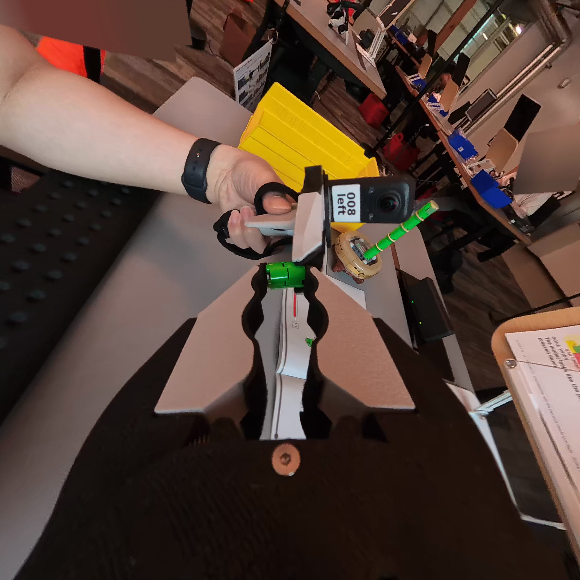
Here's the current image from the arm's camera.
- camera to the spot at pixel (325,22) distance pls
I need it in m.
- 1.417 m.
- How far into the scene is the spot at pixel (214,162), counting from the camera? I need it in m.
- That's 0.239 m.
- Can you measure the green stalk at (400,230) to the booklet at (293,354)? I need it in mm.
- Close to 257 mm.
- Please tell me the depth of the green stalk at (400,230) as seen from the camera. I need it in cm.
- I'd estimate 38.7 cm.
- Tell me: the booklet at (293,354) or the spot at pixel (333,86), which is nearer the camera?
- That's the booklet at (293,354).
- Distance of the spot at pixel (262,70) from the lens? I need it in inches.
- It's roughly 51.1 in from the lens.
